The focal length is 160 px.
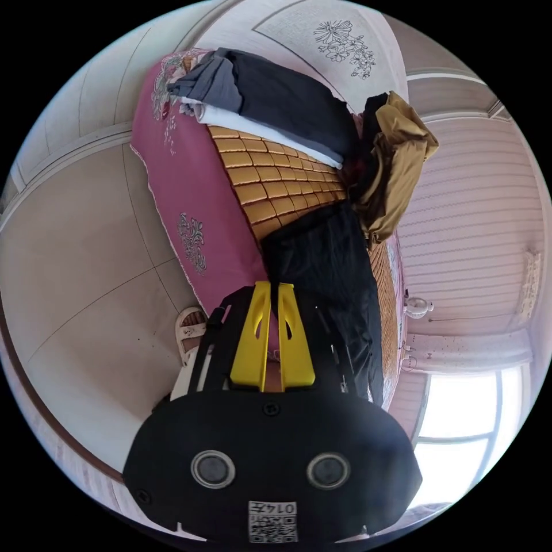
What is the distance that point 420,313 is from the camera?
1.10 metres

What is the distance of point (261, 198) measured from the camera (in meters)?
0.17

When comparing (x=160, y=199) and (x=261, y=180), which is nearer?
(x=261, y=180)

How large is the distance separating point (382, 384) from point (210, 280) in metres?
0.83

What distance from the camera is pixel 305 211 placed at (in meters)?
0.23

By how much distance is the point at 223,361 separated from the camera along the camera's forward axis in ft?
0.21

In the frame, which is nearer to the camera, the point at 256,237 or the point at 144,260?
the point at 256,237

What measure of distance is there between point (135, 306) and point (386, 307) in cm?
99.3

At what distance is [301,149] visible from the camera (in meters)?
0.23

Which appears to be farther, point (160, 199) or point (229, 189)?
point (160, 199)

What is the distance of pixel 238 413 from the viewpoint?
0.04 metres

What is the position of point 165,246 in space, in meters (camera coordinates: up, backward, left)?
(0.130, -0.507, 0.414)

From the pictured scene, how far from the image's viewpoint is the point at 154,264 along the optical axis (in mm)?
476

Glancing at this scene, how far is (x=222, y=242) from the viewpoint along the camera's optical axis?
0.630ft

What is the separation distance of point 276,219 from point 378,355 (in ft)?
1.86

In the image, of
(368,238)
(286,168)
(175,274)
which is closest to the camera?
(286,168)

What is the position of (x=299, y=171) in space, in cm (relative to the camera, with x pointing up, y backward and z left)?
(18.6, -23.4, -3.8)

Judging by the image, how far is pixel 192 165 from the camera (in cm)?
16.1

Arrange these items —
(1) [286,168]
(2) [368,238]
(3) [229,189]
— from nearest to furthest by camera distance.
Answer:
(3) [229,189], (1) [286,168], (2) [368,238]

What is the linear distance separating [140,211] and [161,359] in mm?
543

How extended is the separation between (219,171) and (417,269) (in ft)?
7.66

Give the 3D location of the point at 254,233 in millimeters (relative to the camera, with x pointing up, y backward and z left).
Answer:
(51, -167, 24)

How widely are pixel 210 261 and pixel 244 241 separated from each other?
3.58 inches
